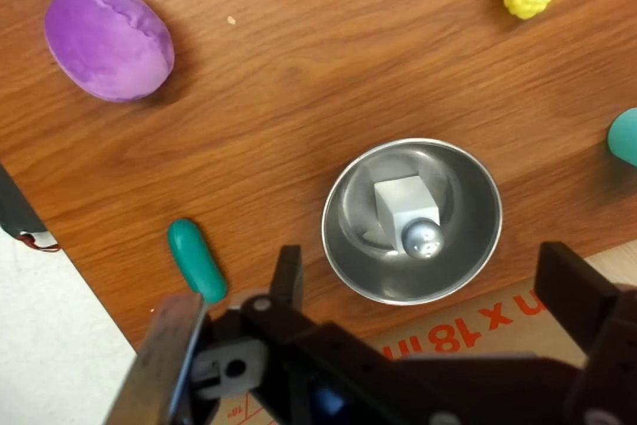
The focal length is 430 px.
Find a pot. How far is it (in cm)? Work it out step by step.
Location: (470, 236)
Endpoints: (411, 139), (411, 305)
Size in the image = 305 - 139 = 166 px
Real size ≈ 12.2 cm
Distance from the camera = focal length · real size / size in the image = 430 · 12.2 / 166 = 31.6 cm
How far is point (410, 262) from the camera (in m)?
0.344
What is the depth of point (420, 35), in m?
0.290
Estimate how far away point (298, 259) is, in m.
0.142
